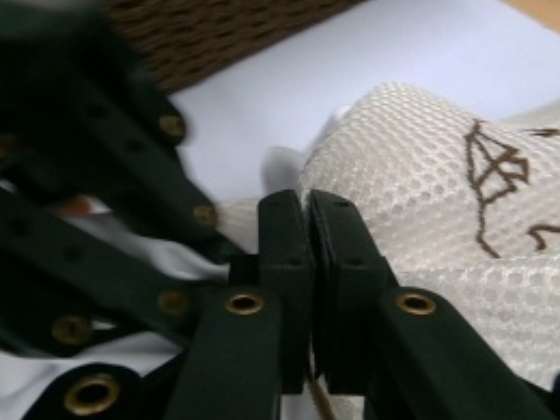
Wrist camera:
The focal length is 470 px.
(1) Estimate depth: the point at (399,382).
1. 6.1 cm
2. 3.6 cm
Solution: 1. 6.1 cm
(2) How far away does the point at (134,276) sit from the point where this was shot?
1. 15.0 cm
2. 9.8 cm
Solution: 2. 9.8 cm
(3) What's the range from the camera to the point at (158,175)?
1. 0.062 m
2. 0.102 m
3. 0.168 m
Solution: 2. 0.102 m
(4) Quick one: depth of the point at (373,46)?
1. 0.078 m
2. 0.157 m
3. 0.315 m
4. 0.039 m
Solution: 3. 0.315 m
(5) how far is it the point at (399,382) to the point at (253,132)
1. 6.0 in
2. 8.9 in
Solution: 2. 8.9 in
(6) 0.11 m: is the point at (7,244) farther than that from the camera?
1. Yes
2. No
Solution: 2. No
